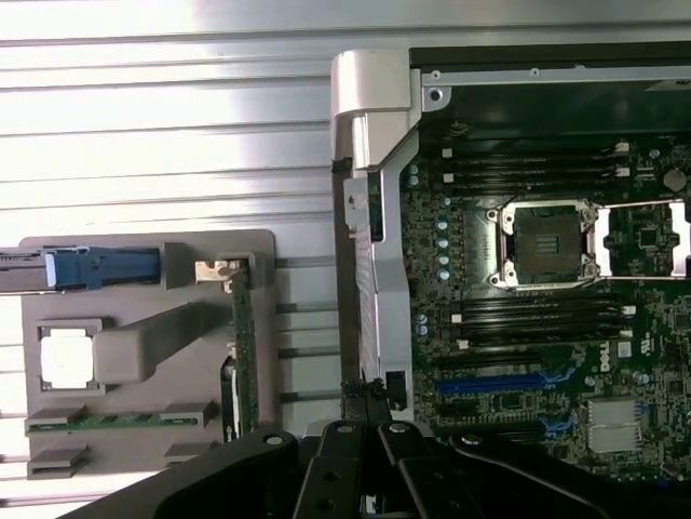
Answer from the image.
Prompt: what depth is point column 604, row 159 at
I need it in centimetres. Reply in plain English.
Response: Point column 604, row 159 has a depth from the camera of 35.7 centimetres.

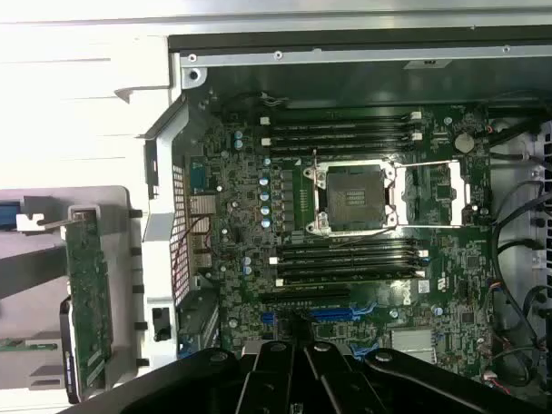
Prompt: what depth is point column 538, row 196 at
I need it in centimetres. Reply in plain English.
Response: Point column 538, row 196 has a depth from the camera of 35.0 centimetres.

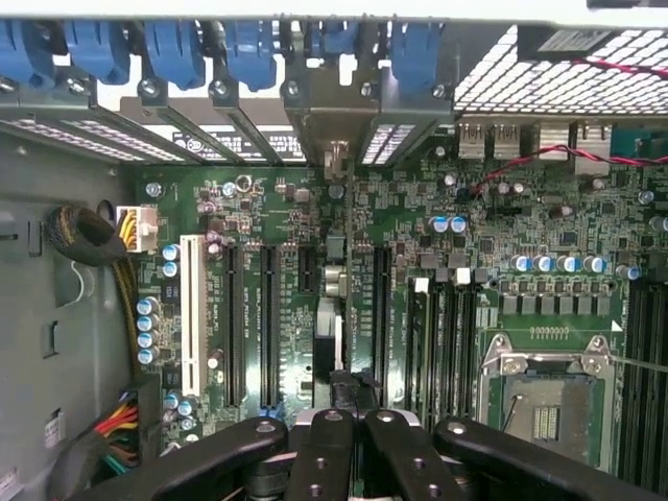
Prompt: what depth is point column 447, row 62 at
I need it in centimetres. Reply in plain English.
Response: Point column 447, row 62 has a depth from the camera of 11.3 centimetres.

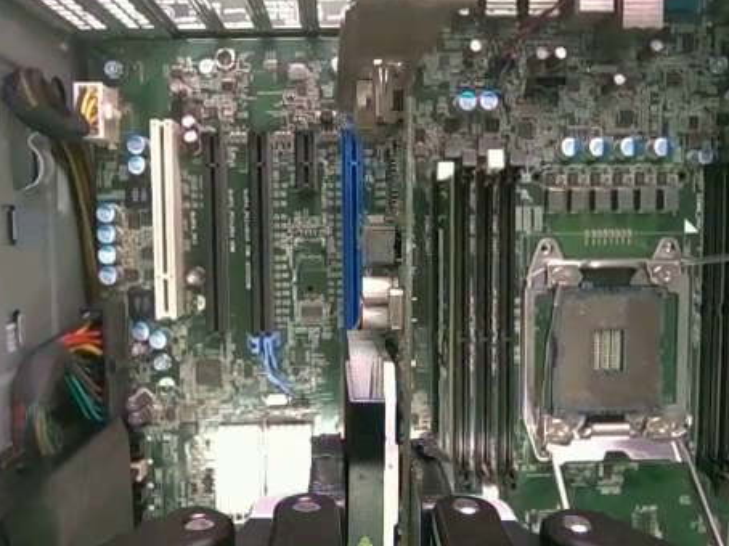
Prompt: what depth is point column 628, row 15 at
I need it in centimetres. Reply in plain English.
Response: Point column 628, row 15 has a depth from the camera of 25.3 centimetres.

